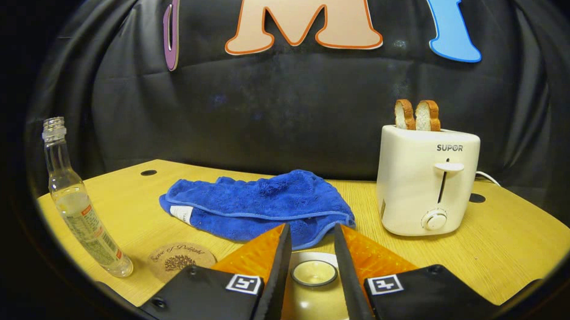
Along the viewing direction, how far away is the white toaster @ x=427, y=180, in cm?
18.7 cm
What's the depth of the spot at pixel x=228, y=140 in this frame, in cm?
53.4 cm
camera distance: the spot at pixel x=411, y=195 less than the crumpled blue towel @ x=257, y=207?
yes
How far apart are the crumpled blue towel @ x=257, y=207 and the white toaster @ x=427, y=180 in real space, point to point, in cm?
24.5 cm
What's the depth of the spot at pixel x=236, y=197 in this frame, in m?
0.333 m
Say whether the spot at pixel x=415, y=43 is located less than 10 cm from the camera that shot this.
no
